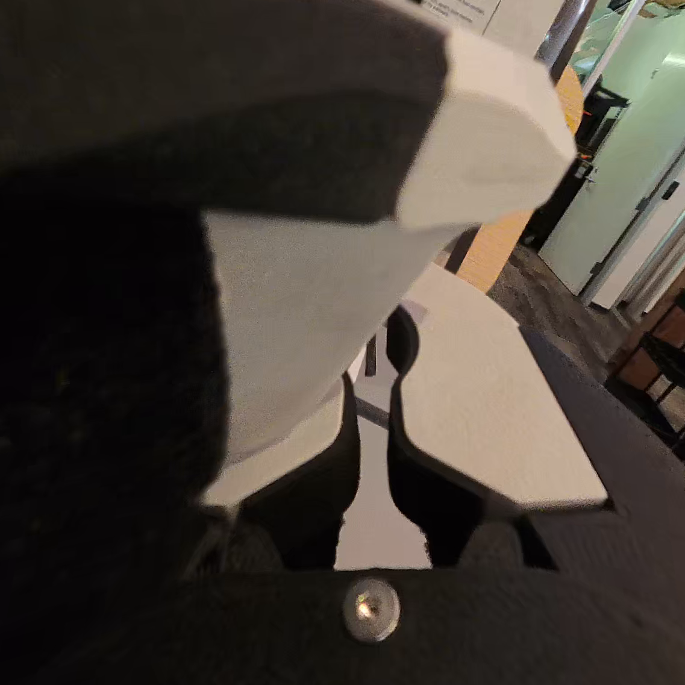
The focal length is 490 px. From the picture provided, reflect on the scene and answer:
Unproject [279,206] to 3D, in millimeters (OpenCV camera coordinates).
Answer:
(-6, -13, 44)

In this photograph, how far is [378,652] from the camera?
0.172 feet

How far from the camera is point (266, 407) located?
0.066 metres

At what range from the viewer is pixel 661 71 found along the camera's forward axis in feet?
12.575

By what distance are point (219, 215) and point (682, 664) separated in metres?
0.061

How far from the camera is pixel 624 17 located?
292.3cm

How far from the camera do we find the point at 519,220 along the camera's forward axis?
1.263 feet

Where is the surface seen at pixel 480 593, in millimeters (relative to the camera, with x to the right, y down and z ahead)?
(15, 26, 55)

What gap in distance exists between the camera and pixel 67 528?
5.7cm

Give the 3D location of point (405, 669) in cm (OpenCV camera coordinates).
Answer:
(0.6, 3.0, 5.1)

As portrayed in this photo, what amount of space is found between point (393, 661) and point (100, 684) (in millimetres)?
27

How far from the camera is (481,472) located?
7.0cm

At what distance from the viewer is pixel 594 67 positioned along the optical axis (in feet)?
10.221

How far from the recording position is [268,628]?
5.5cm
